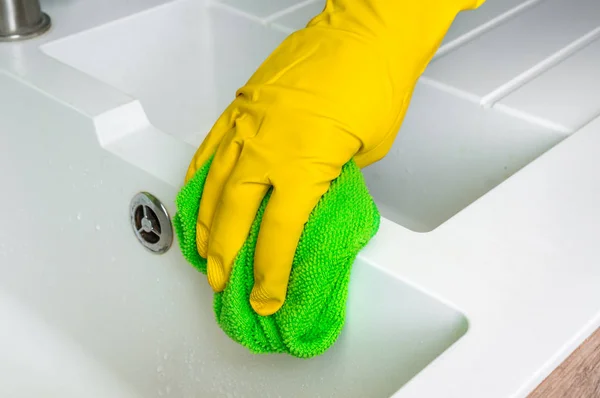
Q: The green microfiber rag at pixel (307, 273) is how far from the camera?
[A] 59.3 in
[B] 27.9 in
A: [B]
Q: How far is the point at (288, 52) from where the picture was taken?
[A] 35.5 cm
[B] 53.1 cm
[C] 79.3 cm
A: [C]
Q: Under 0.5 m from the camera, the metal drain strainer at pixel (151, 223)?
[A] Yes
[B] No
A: [B]
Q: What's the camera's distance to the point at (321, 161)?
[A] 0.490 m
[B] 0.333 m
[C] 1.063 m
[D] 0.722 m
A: [D]
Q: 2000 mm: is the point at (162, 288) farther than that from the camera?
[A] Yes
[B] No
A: [B]
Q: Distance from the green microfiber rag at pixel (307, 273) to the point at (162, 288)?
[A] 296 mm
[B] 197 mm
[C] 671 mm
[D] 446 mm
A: [B]
